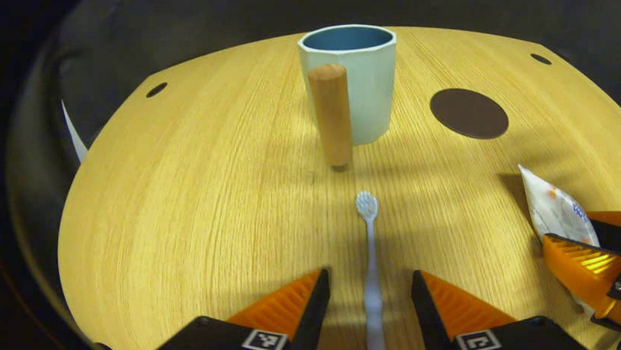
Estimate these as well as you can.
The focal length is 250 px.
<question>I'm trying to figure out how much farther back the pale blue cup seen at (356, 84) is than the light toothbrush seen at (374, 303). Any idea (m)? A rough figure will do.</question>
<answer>0.04 m</answer>
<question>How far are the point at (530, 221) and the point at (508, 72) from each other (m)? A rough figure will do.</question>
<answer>0.32 m</answer>
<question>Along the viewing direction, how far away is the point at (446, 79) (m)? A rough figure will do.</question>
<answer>0.27 m</answer>
